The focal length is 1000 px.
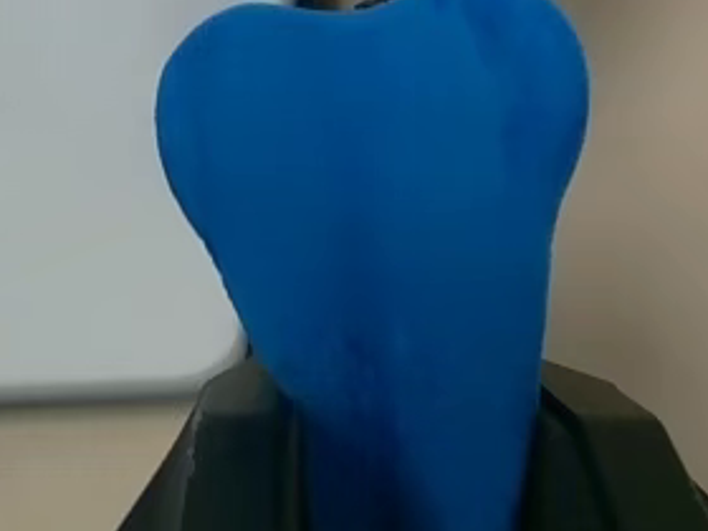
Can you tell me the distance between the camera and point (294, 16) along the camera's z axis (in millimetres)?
81

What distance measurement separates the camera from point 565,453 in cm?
7.5

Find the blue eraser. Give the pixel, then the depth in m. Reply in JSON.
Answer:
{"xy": [372, 178], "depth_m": 0.080}

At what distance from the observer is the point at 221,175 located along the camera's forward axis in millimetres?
81

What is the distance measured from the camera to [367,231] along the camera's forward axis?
79 millimetres

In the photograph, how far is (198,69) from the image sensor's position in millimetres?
80

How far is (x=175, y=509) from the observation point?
6.7 centimetres

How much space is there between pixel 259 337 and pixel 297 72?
0.071 feet

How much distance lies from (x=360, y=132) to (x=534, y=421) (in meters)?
0.027

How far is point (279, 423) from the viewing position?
0.075 meters

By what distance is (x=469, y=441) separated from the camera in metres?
0.080

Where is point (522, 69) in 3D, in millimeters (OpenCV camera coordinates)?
(13, -15, 80)

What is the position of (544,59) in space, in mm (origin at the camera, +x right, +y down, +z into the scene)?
(15, -16, 80)
